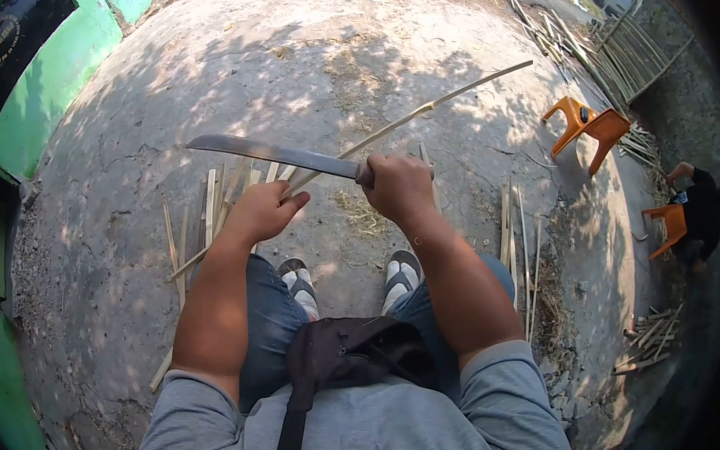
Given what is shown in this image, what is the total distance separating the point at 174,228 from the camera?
0.705m

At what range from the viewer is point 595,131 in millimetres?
777

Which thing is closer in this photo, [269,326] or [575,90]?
[269,326]

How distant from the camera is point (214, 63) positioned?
987 millimetres

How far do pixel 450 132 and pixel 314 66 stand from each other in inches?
26.00

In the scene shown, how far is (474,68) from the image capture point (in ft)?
3.674

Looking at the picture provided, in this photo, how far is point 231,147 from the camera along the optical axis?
35.8 cm

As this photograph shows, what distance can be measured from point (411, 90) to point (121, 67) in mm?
1889

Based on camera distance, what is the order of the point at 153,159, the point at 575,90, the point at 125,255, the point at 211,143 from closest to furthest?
the point at 211,143, the point at 125,255, the point at 153,159, the point at 575,90

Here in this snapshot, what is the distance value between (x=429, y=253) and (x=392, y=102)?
848 mm

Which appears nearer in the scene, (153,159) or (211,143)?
(211,143)

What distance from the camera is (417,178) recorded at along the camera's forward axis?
36.4 centimetres

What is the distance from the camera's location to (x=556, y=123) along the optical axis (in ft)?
3.485

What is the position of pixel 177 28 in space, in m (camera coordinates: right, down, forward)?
(-1.284, -1.418, 1.133)

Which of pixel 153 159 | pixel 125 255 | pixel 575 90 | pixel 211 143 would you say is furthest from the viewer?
pixel 575 90

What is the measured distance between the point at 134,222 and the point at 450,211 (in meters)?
1.122

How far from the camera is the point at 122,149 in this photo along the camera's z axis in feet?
2.478

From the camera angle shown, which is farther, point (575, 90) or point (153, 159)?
point (575, 90)

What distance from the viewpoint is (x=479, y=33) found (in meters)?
1.259

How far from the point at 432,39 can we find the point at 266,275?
149.2 cm

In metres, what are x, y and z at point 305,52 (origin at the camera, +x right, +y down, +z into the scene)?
(-0.252, -0.829, 1.051)

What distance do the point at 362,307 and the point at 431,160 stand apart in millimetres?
563

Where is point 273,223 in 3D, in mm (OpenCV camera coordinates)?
(-116, -1, 342)
